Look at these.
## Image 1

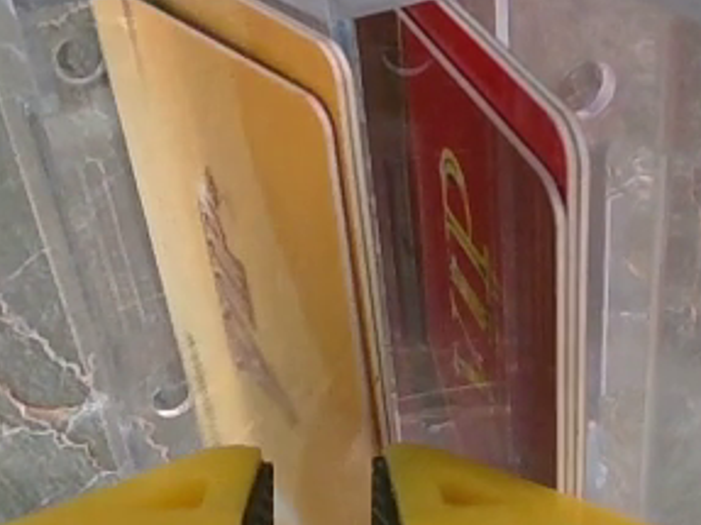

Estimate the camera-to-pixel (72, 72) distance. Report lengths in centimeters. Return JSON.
{"answer_cm": 12.6}
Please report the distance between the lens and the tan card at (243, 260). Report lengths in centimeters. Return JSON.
{"answer_cm": 11.2}
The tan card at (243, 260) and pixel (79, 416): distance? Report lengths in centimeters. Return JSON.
{"answer_cm": 6.1}
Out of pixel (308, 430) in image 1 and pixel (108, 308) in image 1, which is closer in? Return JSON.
{"answer": "pixel (308, 430) in image 1"}
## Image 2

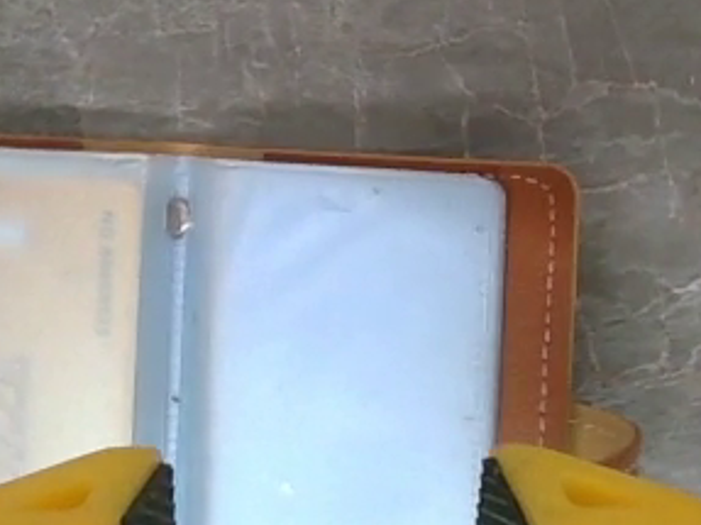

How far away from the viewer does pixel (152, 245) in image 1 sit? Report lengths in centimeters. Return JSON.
{"answer_cm": 14.5}
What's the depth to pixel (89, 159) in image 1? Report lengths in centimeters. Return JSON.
{"answer_cm": 13.3}
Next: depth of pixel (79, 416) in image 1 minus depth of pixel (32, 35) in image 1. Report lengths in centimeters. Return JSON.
{"answer_cm": 3.7}
